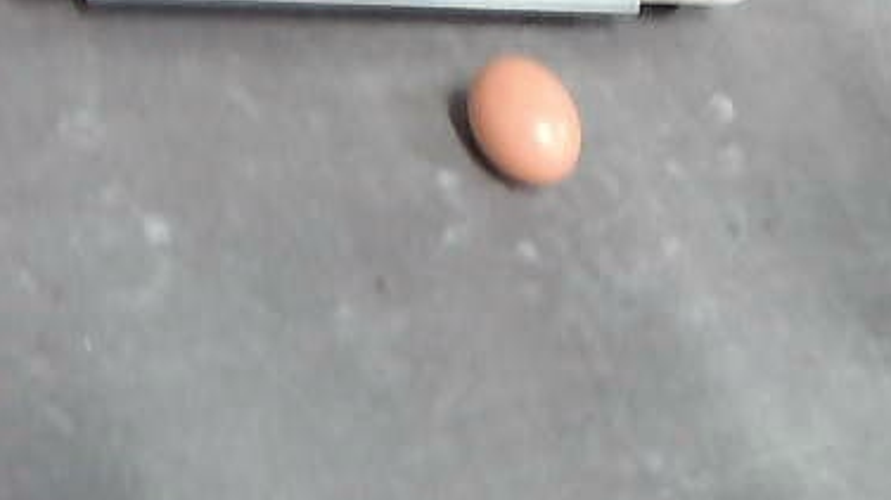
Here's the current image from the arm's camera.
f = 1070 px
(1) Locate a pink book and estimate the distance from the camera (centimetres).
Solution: no pink book visible
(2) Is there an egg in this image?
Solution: yes
